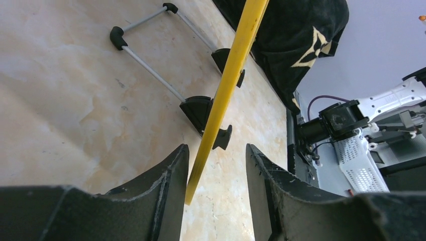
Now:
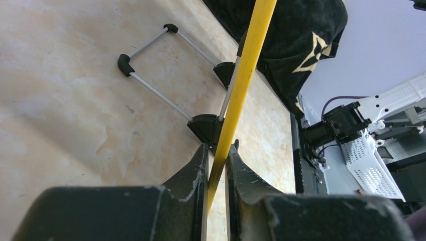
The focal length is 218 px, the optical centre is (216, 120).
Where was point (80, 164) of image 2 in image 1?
[61, 132]
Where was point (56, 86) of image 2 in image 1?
[39, 48]
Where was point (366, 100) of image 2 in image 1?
[362, 100]
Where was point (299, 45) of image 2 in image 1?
[299, 40]
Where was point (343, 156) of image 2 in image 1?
[336, 156]
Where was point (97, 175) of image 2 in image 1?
[79, 146]
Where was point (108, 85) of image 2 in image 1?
[97, 56]
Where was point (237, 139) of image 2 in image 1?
[230, 126]
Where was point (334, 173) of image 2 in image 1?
[326, 171]
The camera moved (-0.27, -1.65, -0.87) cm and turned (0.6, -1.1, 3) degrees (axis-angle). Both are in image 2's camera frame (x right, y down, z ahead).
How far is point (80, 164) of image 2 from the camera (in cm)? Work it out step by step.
Match in image 1: (61, 132)
Lens distortion: small
Corrected for the turn = (61, 132) rotated by (-0.6, 1.1, -3) degrees = (68, 142)
Parallax in y = 142 - 164 = -22 px
Pixels from centre = 142 - 120 = 22 px
Depth = (focal length * move down - pixels from centre * move ahead) / parallax = (218 * (-1.65) - 22 * (-0.87)) / (-22) = (-359.7 - (-19.14)) / (-22) = -340.56 / (-22) = 15.5 cm
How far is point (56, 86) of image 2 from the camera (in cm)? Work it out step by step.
Match in image 1: (39, 48)
Lens distortion: small
Corrected for the turn = (39, 48) rotated by (-0.6, 1.1, -3) degrees = (43, 61)
Parallax in y = 61 - 86 = -25 px
Pixels from centre = 61 - 120 = -59 px
Depth = (focal length * move down - pixels from centre * move ahead) / parallax = (218 * (-1.65) - (-59) * (-0.87)) / (-25) = (-359.7 - 51.33) / (-25) = -411.03 / (-25) = 16.4 cm
